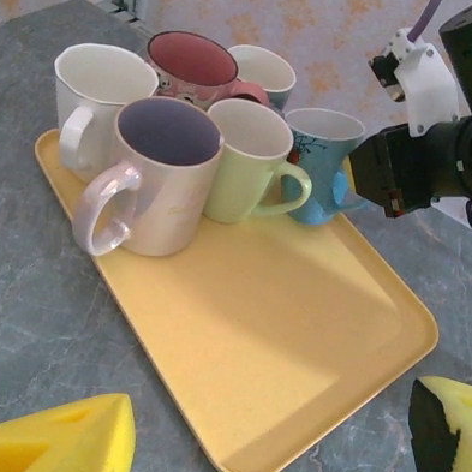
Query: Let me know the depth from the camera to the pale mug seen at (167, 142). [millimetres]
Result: 392 mm.
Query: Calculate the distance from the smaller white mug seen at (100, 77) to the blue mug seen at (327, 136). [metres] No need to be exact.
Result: 0.22 m.
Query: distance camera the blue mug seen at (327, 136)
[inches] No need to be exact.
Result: 19 in.
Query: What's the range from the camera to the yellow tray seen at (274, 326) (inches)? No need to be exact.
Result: 17 in.
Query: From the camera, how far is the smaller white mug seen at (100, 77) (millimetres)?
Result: 413 mm.
